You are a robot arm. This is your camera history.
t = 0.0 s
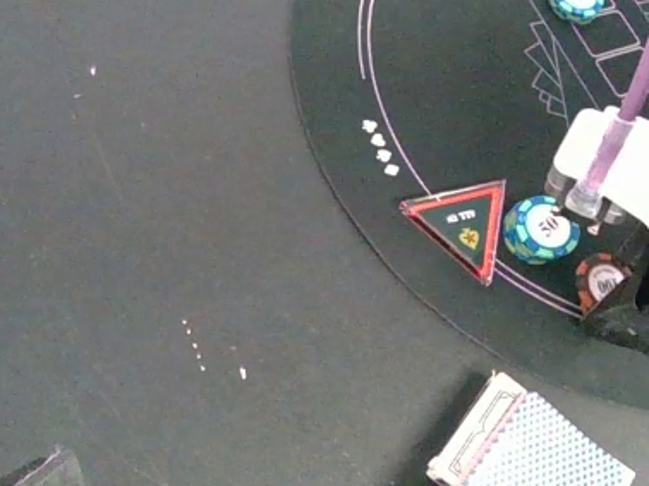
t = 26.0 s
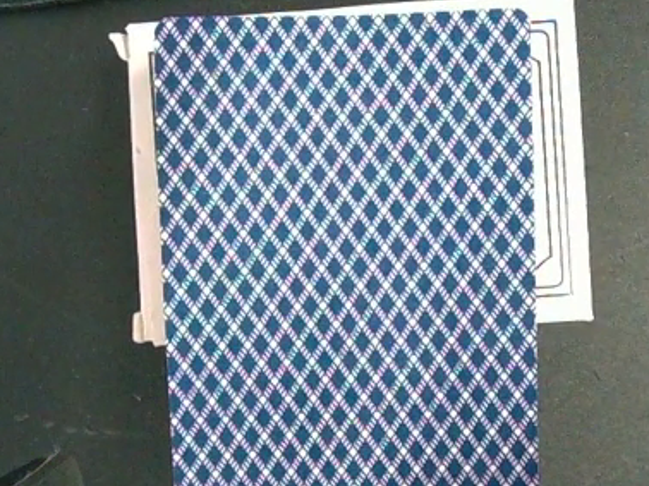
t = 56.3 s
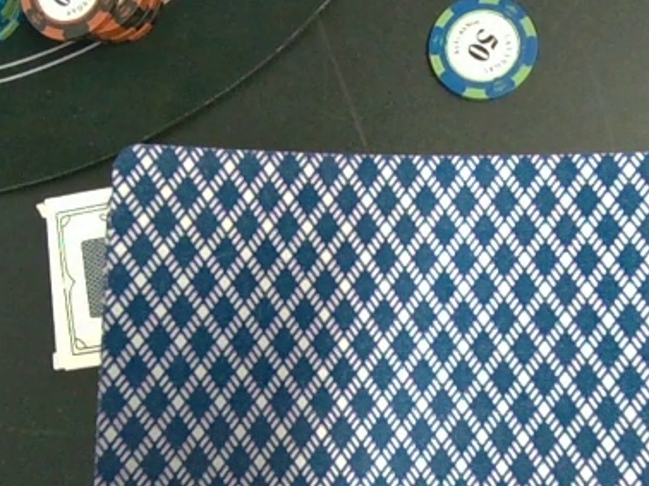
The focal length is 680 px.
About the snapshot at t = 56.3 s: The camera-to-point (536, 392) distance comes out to 66 millimeters.
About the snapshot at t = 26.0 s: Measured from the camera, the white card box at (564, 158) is 127 millimeters away.
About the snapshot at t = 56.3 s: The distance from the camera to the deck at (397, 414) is 67 millimeters.
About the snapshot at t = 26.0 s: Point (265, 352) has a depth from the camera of 115 millimeters.
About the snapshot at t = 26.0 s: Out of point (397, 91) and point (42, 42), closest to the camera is point (397, 91).
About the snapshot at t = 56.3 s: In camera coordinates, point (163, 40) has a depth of 277 millimeters.
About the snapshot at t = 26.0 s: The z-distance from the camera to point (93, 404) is 159 millimeters.
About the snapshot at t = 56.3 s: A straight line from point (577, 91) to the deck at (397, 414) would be 209 millimeters long.
